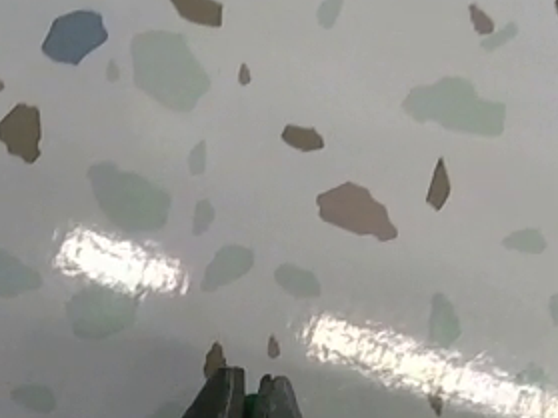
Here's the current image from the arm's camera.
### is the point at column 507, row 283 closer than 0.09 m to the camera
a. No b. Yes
a

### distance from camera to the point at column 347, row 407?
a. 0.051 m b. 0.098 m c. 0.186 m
c

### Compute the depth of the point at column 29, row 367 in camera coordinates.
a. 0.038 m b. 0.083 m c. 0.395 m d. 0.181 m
d

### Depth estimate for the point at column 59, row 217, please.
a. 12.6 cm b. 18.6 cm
b

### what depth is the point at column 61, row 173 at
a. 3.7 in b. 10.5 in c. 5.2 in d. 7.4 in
d

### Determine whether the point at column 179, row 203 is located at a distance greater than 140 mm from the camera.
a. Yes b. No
a

